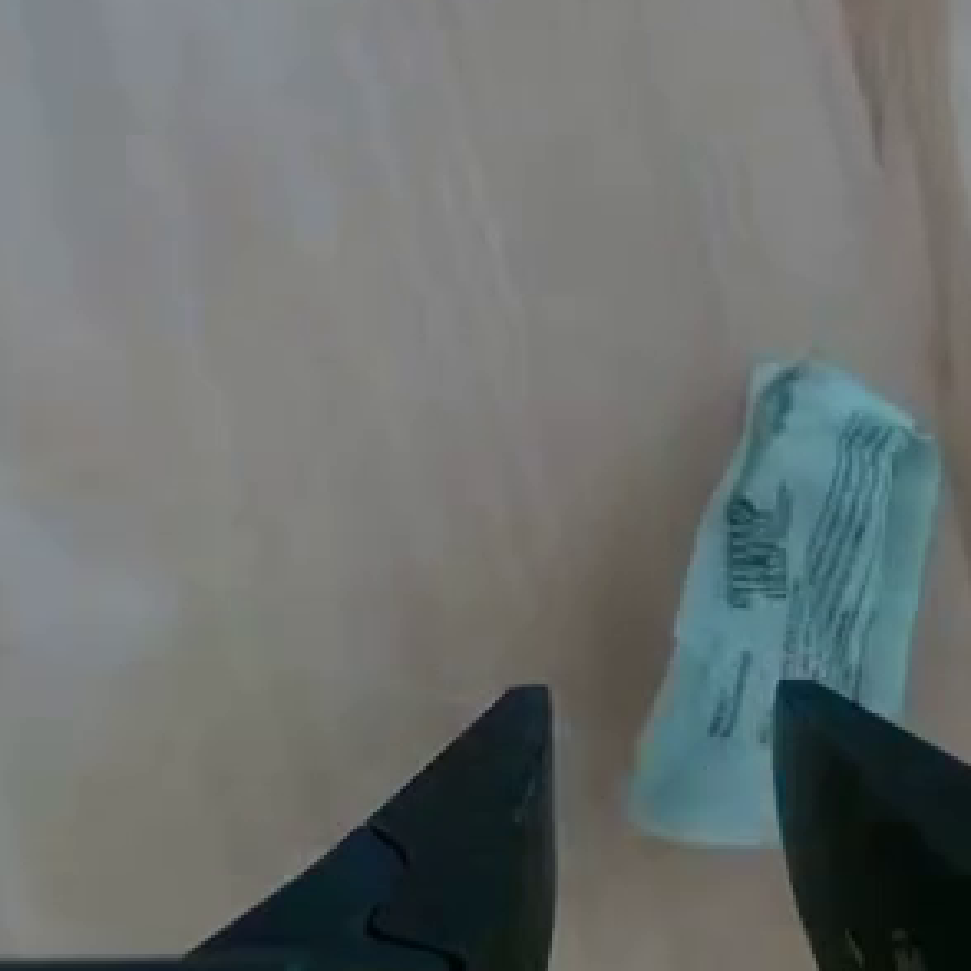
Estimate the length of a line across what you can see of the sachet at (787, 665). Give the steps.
Actual span ≈ 5.7 cm
Opposite edges: (738, 845), (864, 383)
Span in pixels = √((864 − 738)² + (845 − 383)²) = 479 px
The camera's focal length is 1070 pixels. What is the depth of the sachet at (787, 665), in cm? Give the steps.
Depth = focal length × actual span / span in pixels = 1070 × 5.7 / 479 = 12.7 cm
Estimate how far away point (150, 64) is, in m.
0.130
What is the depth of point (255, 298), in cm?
13.0
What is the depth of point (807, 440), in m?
0.126
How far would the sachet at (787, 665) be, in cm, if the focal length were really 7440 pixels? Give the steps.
Depth = focal length × actual span / span in pixels = 7440 × 5.7 / 479 = 88.5 cm
